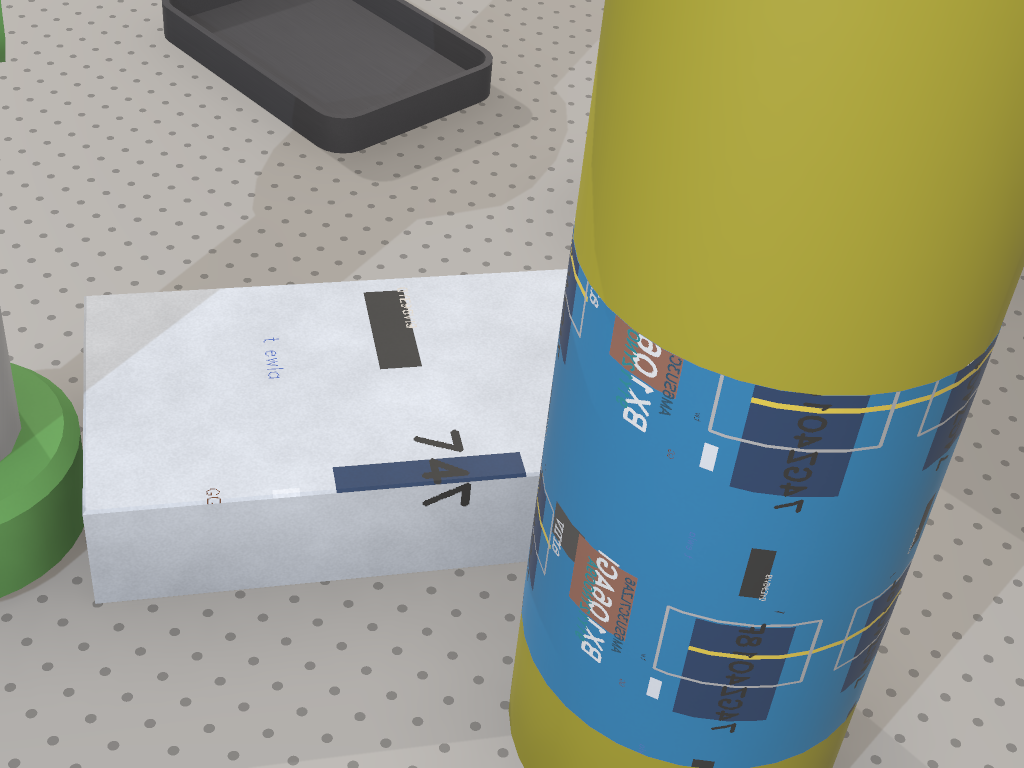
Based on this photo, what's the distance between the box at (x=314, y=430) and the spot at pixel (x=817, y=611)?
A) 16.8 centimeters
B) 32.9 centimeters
A

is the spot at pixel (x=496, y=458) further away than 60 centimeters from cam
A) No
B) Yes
A

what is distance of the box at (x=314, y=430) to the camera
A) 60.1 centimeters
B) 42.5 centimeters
B

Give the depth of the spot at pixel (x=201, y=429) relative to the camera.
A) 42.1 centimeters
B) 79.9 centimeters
A

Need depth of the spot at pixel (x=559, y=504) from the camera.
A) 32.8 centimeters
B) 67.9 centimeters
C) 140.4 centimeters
A

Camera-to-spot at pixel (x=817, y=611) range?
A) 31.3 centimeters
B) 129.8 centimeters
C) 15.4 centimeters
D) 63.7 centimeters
A

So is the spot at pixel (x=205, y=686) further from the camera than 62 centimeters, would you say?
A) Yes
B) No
B

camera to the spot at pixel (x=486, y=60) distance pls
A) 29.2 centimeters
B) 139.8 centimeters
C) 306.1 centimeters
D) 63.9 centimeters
D

